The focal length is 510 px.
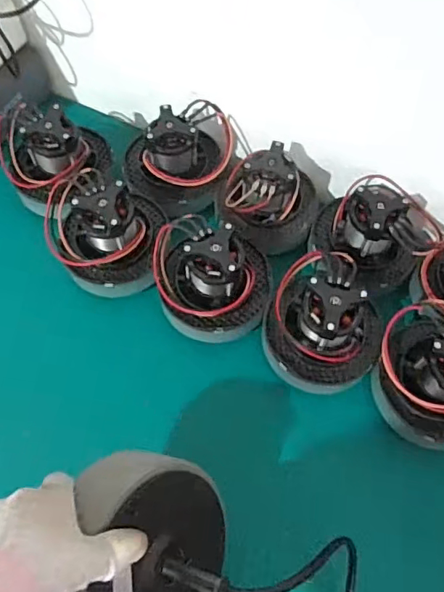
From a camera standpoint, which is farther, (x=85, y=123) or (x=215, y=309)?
(x=85, y=123)

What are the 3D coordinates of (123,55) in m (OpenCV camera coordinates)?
(-0.132, -0.323, 0.670)

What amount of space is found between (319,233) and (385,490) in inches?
11.60

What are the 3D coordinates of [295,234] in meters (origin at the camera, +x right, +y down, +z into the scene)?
(0.091, -0.076, 0.618)

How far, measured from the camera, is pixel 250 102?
0.672 metres

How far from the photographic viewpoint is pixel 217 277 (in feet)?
1.686

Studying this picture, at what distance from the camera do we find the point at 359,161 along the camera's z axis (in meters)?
0.624

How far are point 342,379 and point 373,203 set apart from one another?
0.634ft

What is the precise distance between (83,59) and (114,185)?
264mm

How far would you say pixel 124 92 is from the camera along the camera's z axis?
70.8 centimetres

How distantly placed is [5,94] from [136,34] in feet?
0.629

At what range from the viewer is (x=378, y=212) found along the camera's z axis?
0.545 metres

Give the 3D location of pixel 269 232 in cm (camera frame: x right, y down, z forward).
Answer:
(5.9, -7.8, 62.1)

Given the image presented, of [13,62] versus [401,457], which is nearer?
[401,457]

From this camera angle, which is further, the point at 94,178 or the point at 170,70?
the point at 170,70

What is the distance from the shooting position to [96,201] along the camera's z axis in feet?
1.793

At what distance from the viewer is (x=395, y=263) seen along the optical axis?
0.586 m

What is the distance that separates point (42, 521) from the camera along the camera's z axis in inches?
13.34

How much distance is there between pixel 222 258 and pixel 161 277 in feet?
0.291

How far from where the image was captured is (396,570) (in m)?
0.518

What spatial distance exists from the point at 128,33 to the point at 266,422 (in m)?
0.530
